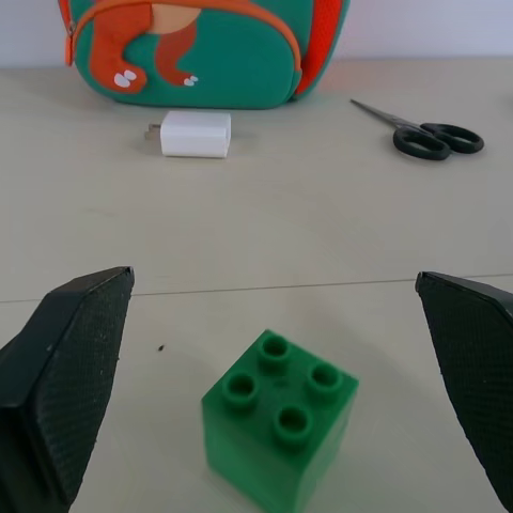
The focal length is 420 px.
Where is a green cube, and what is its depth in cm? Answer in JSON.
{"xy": [277, 410], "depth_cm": 11.1}
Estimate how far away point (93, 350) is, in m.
0.075
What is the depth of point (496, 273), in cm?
21.1
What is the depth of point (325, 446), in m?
0.113
